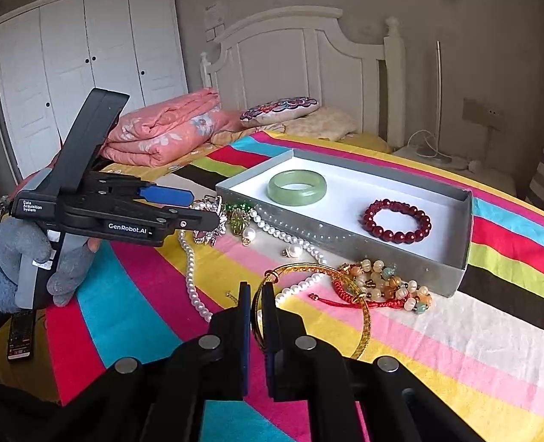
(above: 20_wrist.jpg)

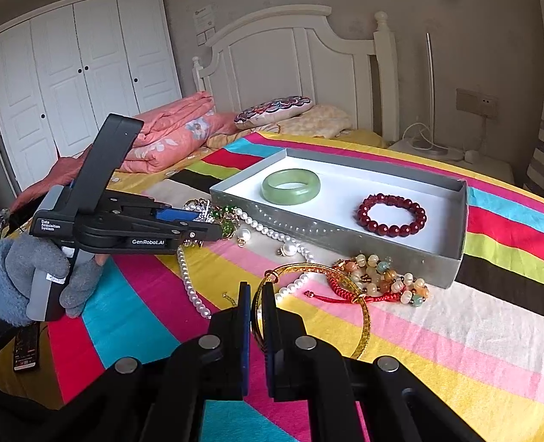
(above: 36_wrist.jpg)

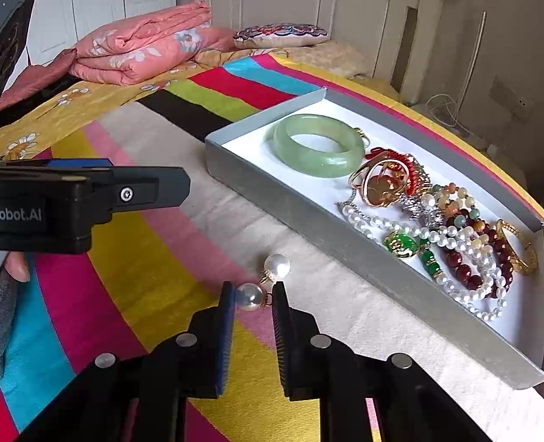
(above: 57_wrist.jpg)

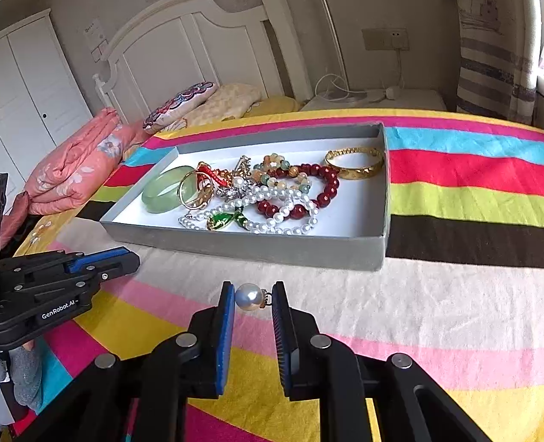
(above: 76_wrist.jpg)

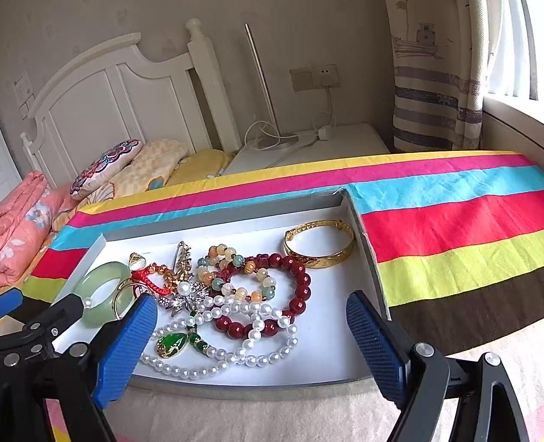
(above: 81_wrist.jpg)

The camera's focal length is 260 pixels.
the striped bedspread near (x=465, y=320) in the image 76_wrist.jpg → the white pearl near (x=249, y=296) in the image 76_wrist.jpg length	127 mm
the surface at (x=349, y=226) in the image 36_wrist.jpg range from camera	275 mm
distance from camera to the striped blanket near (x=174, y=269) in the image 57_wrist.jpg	140 mm
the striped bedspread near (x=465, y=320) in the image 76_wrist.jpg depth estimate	115 mm
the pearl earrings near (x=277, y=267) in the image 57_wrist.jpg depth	136 mm
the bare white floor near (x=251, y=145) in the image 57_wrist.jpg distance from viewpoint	214 mm
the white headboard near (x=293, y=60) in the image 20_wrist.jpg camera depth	1221 mm
